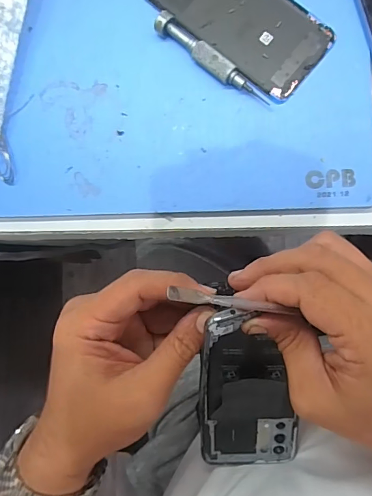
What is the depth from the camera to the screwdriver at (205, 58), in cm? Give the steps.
Edge pixels: (156, 18), (268, 105)
Actual size across the view ~ 11.0 cm
Size in the image = sqrt((268 - 156)**2 + (105 - 18)**2) = 142 px
Focal length ~ 400 px
Depth = focal length * actual size / size in the image = 400 * 11.0 / 142 = 31.0 cm
